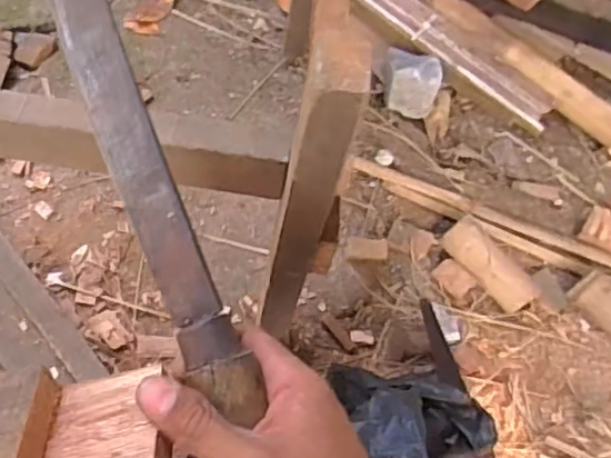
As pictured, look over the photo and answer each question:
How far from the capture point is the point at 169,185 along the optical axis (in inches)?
11.78

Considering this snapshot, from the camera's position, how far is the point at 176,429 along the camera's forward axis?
261 mm

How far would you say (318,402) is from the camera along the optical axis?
0.275 meters

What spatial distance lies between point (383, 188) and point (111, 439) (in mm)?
778

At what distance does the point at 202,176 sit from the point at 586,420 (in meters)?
0.606

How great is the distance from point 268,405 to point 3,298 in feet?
1.973

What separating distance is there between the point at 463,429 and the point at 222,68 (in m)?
0.654

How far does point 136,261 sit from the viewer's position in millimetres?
871

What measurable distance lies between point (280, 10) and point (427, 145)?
333 millimetres

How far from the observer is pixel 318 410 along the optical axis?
0.894ft

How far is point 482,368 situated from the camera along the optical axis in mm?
913

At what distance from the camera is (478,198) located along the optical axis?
102.6 centimetres

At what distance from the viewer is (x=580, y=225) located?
3.355 ft

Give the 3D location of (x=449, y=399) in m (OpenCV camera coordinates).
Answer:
(0.158, 0.201, 0.788)

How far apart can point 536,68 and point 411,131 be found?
0.203 metres

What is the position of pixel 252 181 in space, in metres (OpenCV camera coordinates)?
(-0.052, -0.041, 0.602)

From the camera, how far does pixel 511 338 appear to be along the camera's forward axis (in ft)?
3.080

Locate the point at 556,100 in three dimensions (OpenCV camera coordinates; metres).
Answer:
(0.349, -0.180, 1.096)
